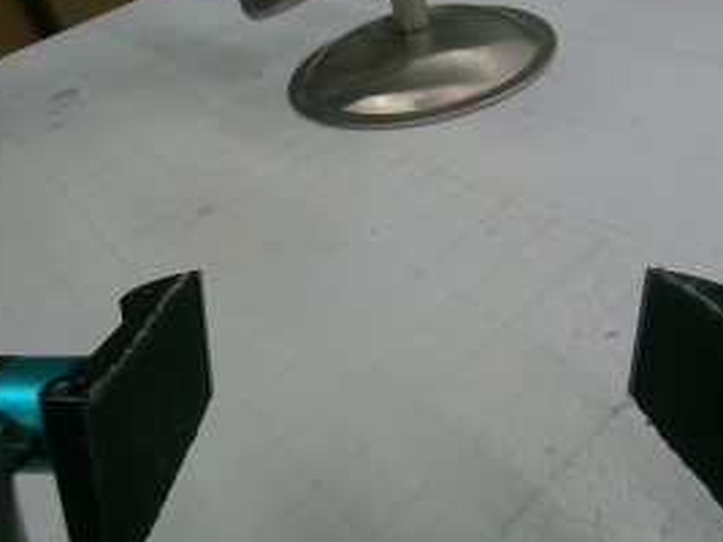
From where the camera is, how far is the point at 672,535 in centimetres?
12.3

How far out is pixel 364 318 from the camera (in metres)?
0.191

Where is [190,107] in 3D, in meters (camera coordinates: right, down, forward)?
(-0.102, -0.098, 0.354)

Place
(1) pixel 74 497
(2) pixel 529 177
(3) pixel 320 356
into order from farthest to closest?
1. (2) pixel 529 177
2. (3) pixel 320 356
3. (1) pixel 74 497

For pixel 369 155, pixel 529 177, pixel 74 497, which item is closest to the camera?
pixel 74 497

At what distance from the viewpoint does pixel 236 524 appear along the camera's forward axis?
0.147 meters

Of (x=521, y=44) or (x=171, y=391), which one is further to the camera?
(x=521, y=44)

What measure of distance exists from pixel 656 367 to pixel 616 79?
0.215 meters

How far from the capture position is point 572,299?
0.178m

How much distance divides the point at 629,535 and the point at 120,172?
0.282 m

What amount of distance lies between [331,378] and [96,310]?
0.351 feet

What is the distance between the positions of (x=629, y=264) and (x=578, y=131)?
8.3cm

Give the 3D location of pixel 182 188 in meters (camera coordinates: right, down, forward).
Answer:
(-0.085, -0.039, 0.281)

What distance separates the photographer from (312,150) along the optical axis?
28.2 cm

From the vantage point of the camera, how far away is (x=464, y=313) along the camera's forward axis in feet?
0.602

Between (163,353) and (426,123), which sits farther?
(426,123)

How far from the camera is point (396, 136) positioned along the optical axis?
0.896ft

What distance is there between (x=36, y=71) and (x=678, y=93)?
46.9 centimetres

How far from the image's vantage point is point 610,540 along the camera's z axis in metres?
0.125

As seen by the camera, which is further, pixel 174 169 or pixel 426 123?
pixel 174 169

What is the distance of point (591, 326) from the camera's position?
6.63 inches

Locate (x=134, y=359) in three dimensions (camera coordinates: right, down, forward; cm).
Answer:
(-2.9, 1.1, 7.5)

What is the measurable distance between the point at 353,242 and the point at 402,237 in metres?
0.019
